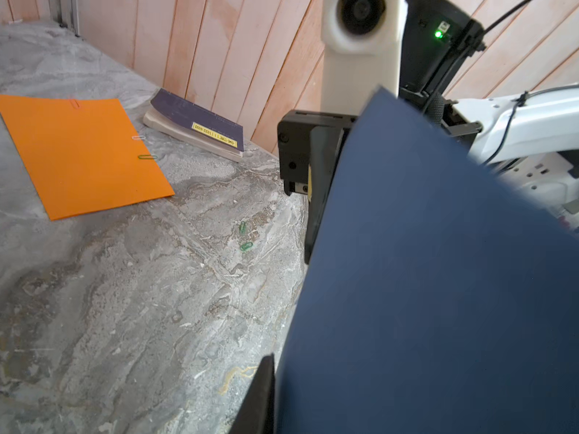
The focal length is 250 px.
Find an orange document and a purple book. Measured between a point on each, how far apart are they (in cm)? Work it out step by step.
Orange document: at (80, 151), depth ≈ 35.0 cm
Purple book: at (182, 111), depth ≈ 49.1 cm
Gap across the image ≈ 13.9 cm
Depth gap = 49.1 - 35.0 = 14.1 cm
Straight-line distance = sqrt(gap across the image^2 + depth gap^2) = sqrt(13.9^2 + 14.1^2) = 19.8 cm
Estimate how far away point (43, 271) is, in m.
0.254
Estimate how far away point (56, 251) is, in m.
0.270
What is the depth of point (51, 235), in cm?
27.6
